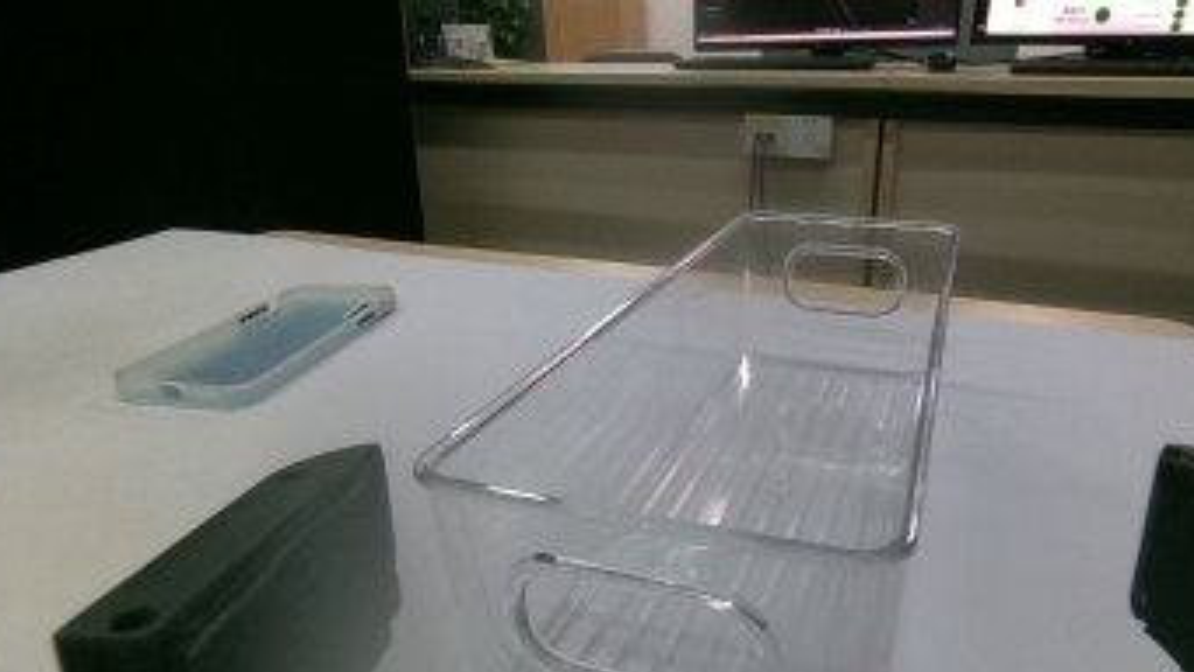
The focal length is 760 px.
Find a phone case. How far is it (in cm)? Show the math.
Position in the image: (260, 344)
Endpoints: (148, 405), (390, 288)
Apparent size = √((390 - 148)² + (405 - 288)²) = 269 px
Physical size ≈ 15.3 cm
Distance from the camera = focal length × physical size / apparent size = 760 × 15.3 / 269 = 43.2 cm
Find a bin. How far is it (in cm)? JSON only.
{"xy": [723, 509], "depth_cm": 27.1}
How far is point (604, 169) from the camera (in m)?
1.62
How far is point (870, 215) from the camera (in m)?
1.52
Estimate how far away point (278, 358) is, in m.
0.40
